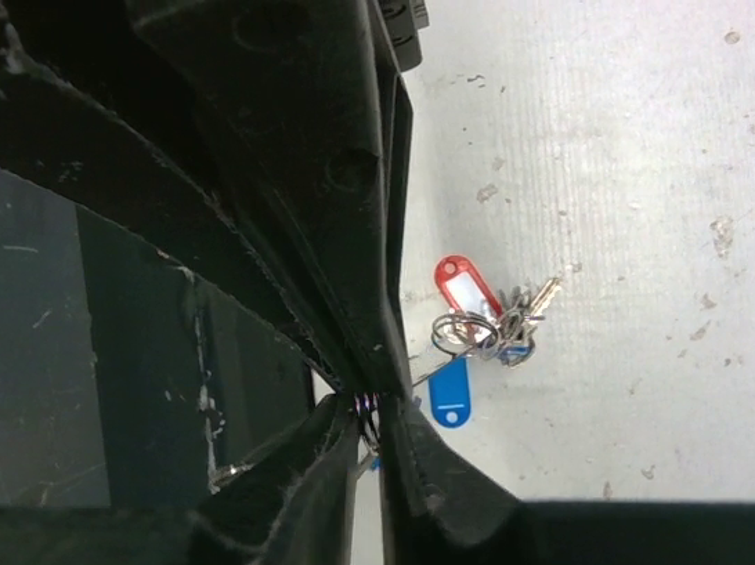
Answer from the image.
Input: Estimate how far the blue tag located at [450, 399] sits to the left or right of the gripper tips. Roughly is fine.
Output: 0.04m right.
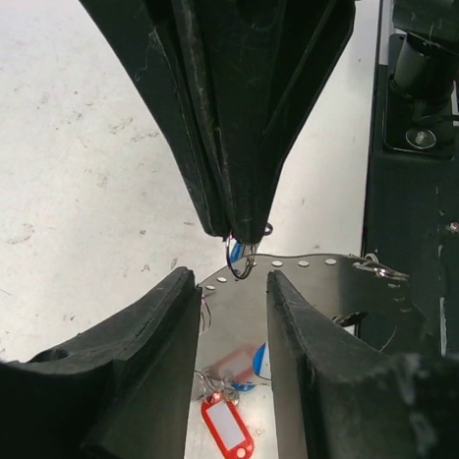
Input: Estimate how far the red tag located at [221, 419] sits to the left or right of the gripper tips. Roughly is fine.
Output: 0.01m left.
